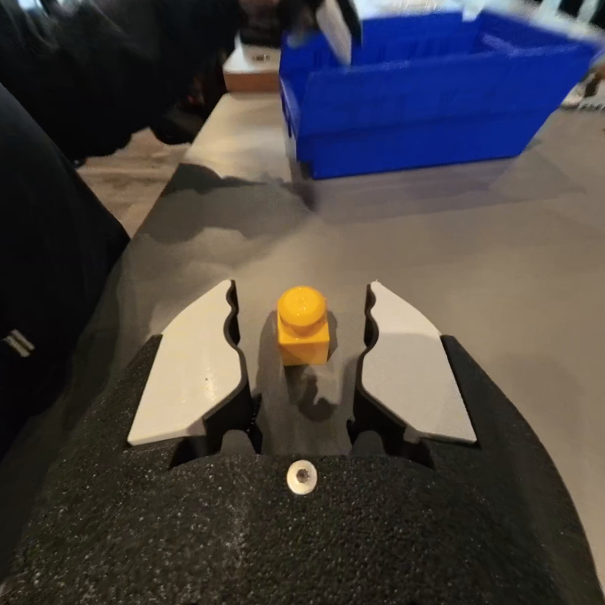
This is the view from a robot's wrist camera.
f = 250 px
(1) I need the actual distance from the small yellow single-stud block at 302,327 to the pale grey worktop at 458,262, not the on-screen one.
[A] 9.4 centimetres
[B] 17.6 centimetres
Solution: B
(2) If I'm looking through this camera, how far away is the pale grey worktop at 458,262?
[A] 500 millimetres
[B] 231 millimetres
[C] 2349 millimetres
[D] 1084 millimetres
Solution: B
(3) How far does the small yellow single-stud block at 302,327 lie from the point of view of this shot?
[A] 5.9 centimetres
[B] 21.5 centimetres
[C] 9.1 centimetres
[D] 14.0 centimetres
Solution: D
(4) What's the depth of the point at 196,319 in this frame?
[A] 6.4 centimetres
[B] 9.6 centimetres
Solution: B
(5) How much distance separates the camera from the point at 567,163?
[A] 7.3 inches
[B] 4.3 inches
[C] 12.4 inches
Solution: C
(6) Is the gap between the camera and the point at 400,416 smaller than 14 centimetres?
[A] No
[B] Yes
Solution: B
